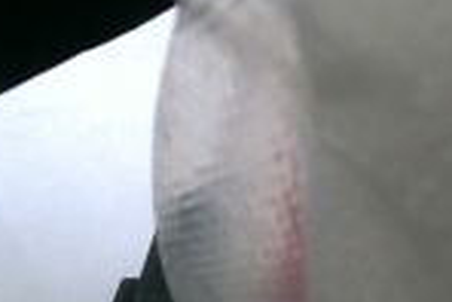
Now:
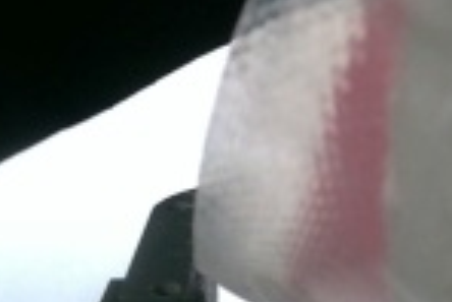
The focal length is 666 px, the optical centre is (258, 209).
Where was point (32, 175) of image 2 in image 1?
[51, 95]
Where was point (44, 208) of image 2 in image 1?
[64, 131]
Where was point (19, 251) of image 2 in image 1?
[39, 175]
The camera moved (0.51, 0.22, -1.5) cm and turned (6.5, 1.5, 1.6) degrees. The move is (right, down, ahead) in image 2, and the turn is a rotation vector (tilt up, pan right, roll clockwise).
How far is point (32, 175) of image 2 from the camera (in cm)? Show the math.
Same point in image 1: (51, 95)
Lens distortion: small
Corrected for the turn = (51, 95) rotated by (-6.5, -1.5, -1.6) degrees = (32, 177)
Disparity in y = 177 - 175 = 2 px, too small to triangulate
Depth by eye ≈ 40.7 cm
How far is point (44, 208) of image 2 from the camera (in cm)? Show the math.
Same point in image 1: (64, 131)
Lens distortion: small
Corrected for the turn = (64, 131) rotated by (-6.5, -1.5, -1.6) degrees = (45, 212)
Disparity in y = 212 - 208 = 4 px, too small to triangulate
Depth by eye ≈ 38.1 cm
